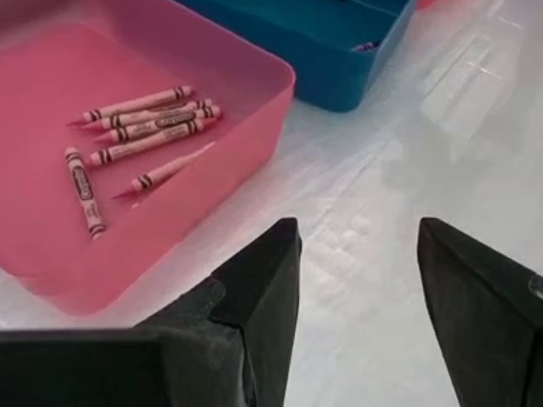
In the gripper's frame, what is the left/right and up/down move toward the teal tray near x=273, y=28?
1.7in to the left and 1.4in up, roughly.
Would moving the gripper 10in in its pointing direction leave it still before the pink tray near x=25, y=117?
No
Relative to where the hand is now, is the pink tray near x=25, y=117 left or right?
Left.
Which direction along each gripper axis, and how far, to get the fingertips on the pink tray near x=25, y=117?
Move 8.6in to the left, 0.8in down and 8.2in forward.
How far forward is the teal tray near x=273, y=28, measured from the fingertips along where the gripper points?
The teal tray near x=273, y=28 is 9.7in ahead.
